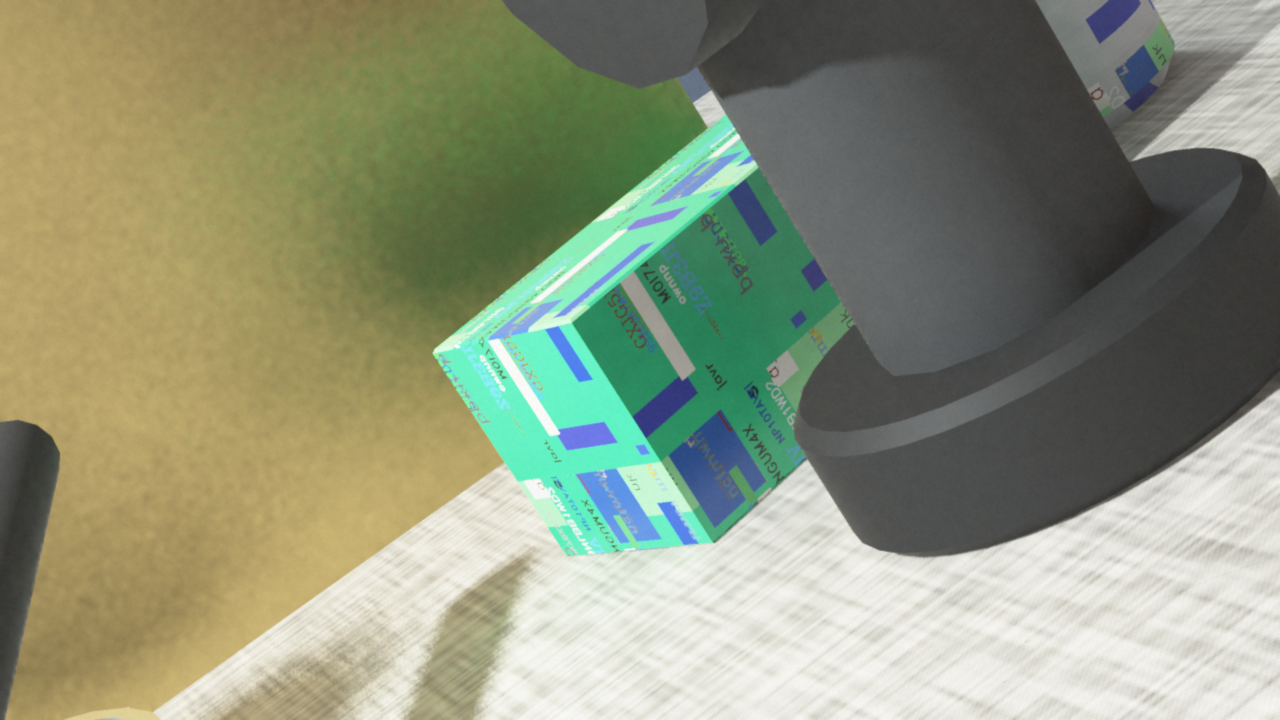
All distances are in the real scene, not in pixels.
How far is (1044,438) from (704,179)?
7.67 inches

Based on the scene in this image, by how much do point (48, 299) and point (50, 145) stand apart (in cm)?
4.7

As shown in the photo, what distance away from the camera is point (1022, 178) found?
636 millimetres

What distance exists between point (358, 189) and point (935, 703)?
38.7 cm

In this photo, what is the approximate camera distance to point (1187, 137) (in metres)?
0.834

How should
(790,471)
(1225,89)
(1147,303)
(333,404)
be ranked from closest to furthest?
(1147,303) < (790,471) < (1225,89) < (333,404)

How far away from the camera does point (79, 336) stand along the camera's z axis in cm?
89.8

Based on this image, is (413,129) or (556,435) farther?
(413,129)

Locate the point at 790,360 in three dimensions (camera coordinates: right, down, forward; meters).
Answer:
(0.040, 0.000, 0.770)

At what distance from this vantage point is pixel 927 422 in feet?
2.073

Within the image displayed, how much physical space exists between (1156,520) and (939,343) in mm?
71

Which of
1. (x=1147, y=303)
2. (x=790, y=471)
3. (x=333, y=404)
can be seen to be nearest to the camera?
(x=1147, y=303)

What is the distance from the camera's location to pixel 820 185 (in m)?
0.643

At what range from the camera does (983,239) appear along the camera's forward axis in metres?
0.637

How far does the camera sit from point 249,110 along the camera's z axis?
0.908 meters

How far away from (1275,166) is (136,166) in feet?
1.151

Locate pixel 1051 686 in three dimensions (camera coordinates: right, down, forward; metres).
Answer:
(0.080, 0.063, 0.562)

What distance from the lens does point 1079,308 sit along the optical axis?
0.637 meters

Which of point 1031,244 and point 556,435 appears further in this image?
point 556,435

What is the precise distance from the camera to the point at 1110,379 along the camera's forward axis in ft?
2.030

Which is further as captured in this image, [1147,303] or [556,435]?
[556,435]

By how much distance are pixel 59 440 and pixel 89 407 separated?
1.4cm

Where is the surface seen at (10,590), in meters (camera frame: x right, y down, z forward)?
(-0.144, 0.053, 0.663)
